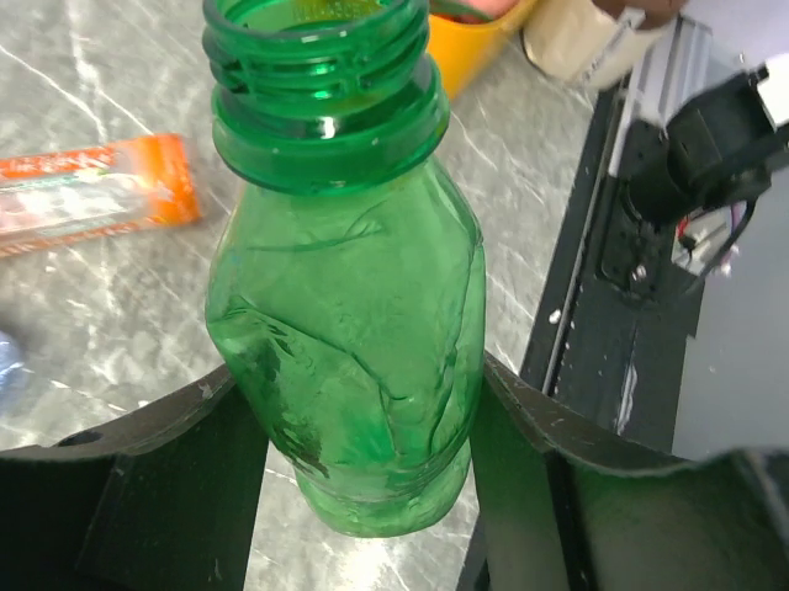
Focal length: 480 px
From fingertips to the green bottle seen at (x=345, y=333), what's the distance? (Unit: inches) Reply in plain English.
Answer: The Euclidean distance from the gripper fingertips to the green bottle seen at (x=345, y=333) is 2.6 inches.
